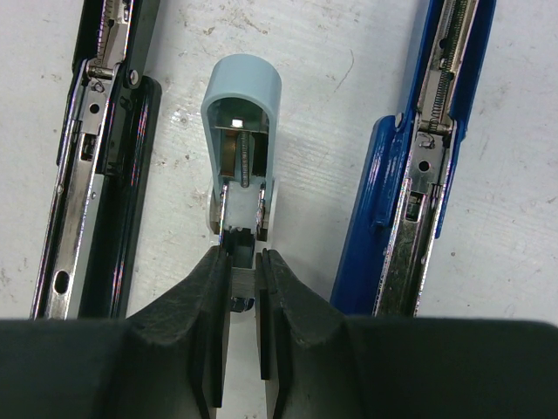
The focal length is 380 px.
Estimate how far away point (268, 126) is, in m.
0.110
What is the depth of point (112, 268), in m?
0.167
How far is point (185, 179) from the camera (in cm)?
17.5
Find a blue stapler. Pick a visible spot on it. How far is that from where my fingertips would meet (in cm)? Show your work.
Where the fingertips would meet: at (243, 255), depth ≈ 14.9 cm
Blue stapler: at (416, 137), depth ≈ 14.1 cm
Forward = object depth - fingertip depth = 14.1 - 14.9 = -0.8 cm
Right of the fingertips ≈ 6.5 cm
Down from the fingertips ≈ -4.5 cm
Total distance = √(forward² + right² + down²) = √((-0.8)² + 6.5² + (-4.5)²) = 7.9 cm
